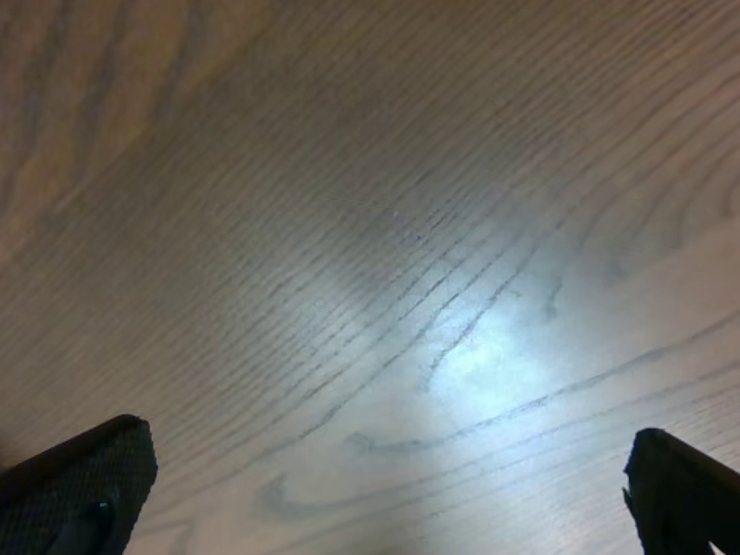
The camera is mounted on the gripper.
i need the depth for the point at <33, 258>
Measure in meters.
It's about 0.238m away.
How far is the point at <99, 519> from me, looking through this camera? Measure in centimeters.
Estimated at 8.3cm.
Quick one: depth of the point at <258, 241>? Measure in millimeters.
Its depth is about 229mm.
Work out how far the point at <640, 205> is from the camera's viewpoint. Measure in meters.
Depth: 0.215m.
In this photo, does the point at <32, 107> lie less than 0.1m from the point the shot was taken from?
no
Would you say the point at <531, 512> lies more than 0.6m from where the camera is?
no
